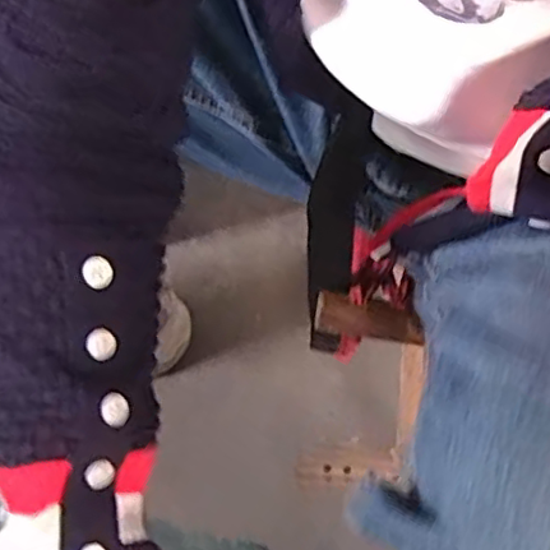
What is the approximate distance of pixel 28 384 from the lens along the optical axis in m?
0.309

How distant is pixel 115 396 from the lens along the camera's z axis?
313 millimetres

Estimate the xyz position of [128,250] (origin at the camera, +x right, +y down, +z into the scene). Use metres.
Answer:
(-0.063, -0.011, 0.318)

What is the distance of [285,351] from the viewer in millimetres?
762

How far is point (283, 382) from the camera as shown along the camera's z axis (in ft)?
2.431

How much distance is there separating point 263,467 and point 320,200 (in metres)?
0.320

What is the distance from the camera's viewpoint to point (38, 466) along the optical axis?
0.307m

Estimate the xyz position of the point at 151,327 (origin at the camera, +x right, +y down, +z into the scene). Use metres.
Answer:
(-0.056, 0.023, 0.339)

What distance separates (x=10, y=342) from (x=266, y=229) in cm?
54.6

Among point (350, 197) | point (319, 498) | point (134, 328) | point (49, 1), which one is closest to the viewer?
point (49, 1)

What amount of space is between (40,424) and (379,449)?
16.75 inches

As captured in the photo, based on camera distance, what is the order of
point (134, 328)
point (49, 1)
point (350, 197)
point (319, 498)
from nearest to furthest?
1. point (49, 1)
2. point (134, 328)
3. point (350, 197)
4. point (319, 498)

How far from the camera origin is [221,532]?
640 mm

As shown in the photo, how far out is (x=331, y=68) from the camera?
0.920 ft

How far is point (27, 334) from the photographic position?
307 mm

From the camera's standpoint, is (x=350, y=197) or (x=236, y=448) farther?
(x=236, y=448)

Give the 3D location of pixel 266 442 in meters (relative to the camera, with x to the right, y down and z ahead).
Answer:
(-0.007, 0.155, 0.697)

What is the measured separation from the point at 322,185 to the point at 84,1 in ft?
0.727

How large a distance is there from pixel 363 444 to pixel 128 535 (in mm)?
388

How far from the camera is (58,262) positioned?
0.304 meters

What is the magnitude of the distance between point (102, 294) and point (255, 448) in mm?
413
